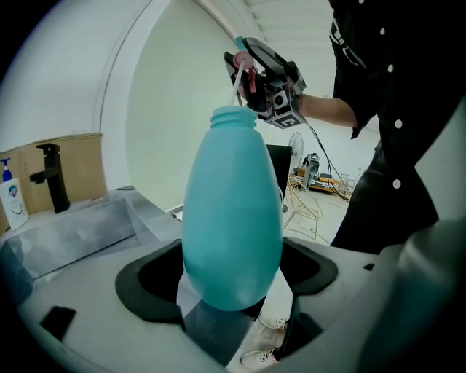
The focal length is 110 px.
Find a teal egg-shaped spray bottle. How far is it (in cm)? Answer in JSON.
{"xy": [234, 218], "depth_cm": 6.5}
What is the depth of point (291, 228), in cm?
146.4
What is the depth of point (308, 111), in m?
0.200
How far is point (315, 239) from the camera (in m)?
1.193
